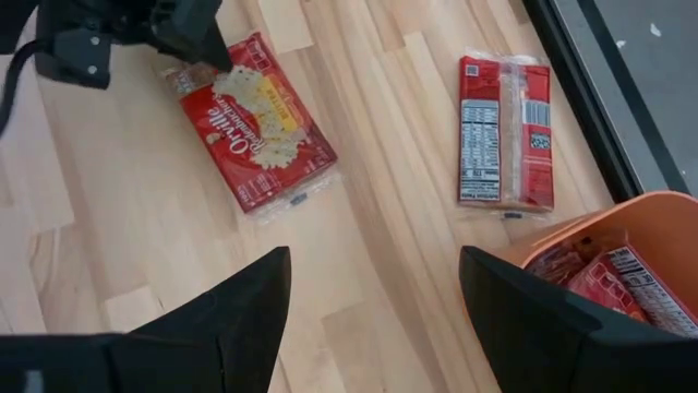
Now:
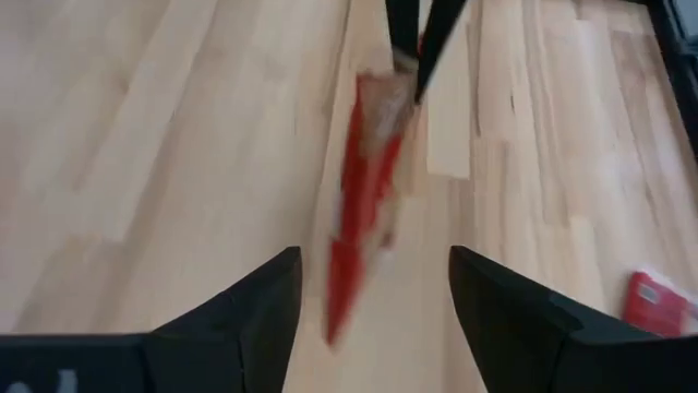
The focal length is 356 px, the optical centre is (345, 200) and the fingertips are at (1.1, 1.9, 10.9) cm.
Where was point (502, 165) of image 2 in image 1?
[335, 18]
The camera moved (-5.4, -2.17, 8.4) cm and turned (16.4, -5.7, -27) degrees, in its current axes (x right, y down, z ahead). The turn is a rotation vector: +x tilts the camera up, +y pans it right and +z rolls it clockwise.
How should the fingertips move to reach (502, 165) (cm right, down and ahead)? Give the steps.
Match in image 1: (335, 18)
Lens distortion: small
With the camera's turn undone = (335, 18) rotated by (-16.4, 5.7, 27) degrees = (423, 150)
Disparity in x = 423 - 502 = -79 px
Pixels from centre = 423 - 345 = 78 px
Depth = (focal length * move right - pixels from centre * move ahead) / disparity = (356 * (-5.4) - 78 * 8.4) / (-79) = (-1922.4 - 655.2) / (-79) = -2577.6 / (-79) = 32.6 cm
Right of the camera = (x - centre x) * depth / focal length = (502 - 345) * 32.6 / 356 = 14.4 cm
Down from the camera = (y - centre y) * depth / focal length = (165 - 200) * 32.6 / 356 = -3.2 cm
From the fingertips = (right, down, depth) - fingertips = (14.4, -3.2, 32.6) - (1.1, 1.9, 10.9) = (13.3, -5.1, 21.7) cm
Would closing now pinch that exact spot? no
